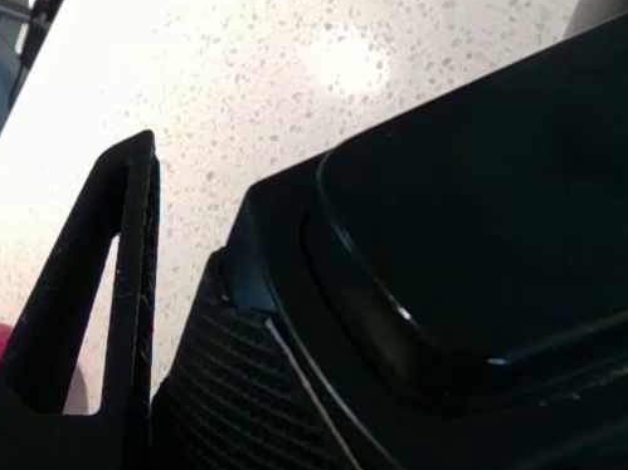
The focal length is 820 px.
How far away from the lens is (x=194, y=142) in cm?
43.0

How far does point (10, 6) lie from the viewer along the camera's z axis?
1.175 meters

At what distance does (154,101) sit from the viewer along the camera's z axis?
45.0 centimetres

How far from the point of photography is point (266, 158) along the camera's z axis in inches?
15.91

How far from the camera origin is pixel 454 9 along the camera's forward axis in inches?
14.30

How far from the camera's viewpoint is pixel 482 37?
0.356 m

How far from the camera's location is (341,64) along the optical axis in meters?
0.389

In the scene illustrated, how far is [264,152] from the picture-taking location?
40.6cm
